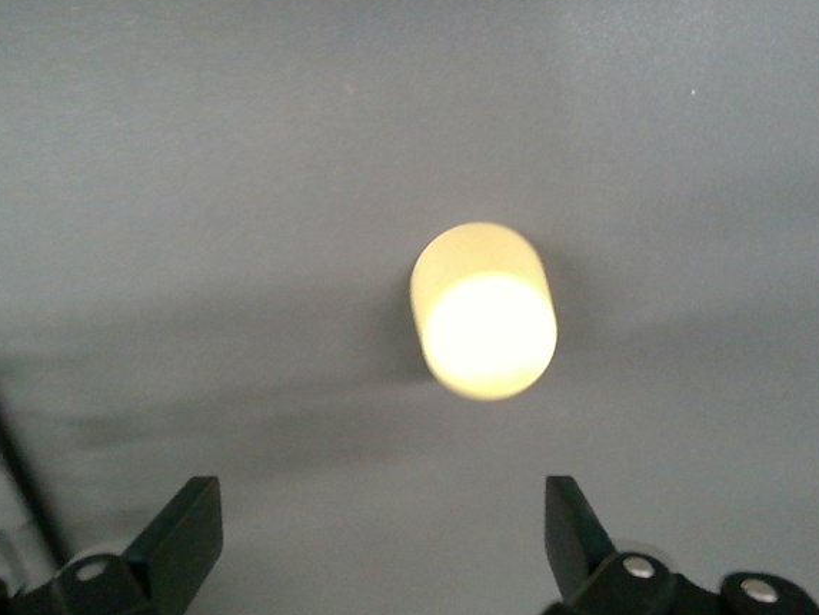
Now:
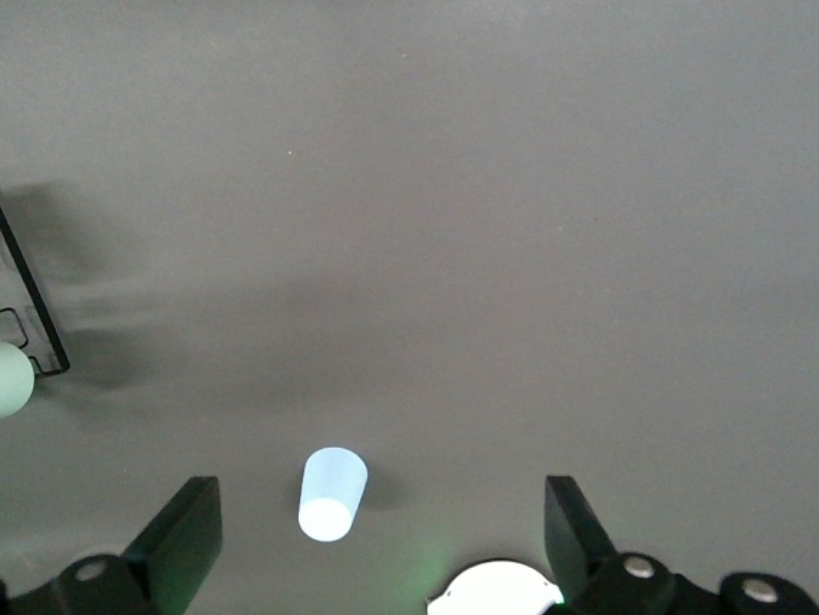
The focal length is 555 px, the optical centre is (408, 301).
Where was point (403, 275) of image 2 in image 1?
[656, 454]
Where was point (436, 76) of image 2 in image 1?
[744, 126]
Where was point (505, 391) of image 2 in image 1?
out of view
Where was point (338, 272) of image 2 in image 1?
[546, 454]
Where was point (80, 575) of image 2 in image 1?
on the gripper
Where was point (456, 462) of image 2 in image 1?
out of view
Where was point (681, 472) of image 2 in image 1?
out of view
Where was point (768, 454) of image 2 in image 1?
out of view
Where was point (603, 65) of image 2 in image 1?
out of view
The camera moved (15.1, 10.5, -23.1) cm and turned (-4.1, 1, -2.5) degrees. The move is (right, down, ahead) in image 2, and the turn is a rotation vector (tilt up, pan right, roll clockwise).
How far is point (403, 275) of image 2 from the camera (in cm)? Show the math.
In image 1: (656, 454)
Lens distortion: small
With the camera's turn undone = (656, 454) rotated by (4.1, -1, 2.5) degrees = (634, 421)
Disparity in x = 634 - 403 = 231 px
Pixels from centre = 634 - 408 = 226 px
Depth = (focal length * move right - pixels from centre * move ahead) / disparity = (555 * 15.1 - 226 * (-23.1)) / 231 = (8380.5 - (-5220.6)) / 231 = 13601.1 / 231 = 58.9 cm
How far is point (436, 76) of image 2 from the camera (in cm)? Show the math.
In image 1: (744, 126)
Lens distortion: small
With the camera's turn undone = (744, 126) rotated by (4.1, -1, 2.5) degrees = (747, 98)
Disparity in x = 747 - 436 = 311 px
Pixels from centre = 747 - 408 = 339 px
Depth = (focal length * move right - pixels from centre * move ahead) / disparity = (555 * 15.1 - 339 * (-23.1)) / 311 = (8380.5 - (-7830.9)) / 311 = 16211.4 / 311 = 52.1 cm
